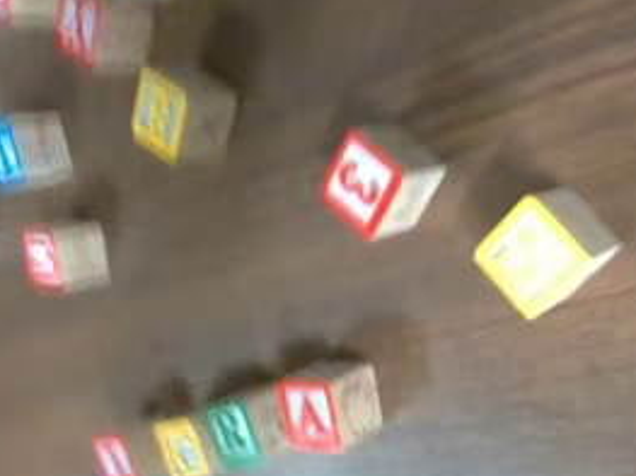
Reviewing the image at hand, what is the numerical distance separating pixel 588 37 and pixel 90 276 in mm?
299

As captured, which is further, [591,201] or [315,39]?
[315,39]

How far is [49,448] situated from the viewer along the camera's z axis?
1.735 feet

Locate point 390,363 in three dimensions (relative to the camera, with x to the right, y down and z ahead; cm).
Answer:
(3.2, 5.5, 33.8)

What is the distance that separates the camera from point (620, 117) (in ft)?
0.85

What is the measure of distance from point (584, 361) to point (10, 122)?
32.1 centimetres

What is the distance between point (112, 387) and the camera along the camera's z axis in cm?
47.1

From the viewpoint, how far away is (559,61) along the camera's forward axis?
0.27 m

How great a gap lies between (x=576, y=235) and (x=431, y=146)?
7.9 centimetres

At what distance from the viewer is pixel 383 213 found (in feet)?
0.95

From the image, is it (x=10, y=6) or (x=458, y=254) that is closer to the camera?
(x=458, y=254)

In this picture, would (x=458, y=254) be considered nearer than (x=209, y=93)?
Yes

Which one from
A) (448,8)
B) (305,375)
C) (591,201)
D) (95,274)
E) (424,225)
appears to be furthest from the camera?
(95,274)

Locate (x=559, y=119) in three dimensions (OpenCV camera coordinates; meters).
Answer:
(0.086, -0.042, 0.271)

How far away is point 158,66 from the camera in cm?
39.7

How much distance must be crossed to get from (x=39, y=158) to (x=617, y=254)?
1.032 feet

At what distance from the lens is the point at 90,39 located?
1.244 ft

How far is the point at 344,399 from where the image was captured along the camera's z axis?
327 mm

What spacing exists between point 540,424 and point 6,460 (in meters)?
0.42

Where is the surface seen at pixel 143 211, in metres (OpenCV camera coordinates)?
(-0.090, -0.014, 0.424)

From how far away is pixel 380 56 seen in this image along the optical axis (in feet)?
1.03

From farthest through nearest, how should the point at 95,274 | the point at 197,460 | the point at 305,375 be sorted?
the point at 95,274
the point at 197,460
the point at 305,375

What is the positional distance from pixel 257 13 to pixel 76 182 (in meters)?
0.17
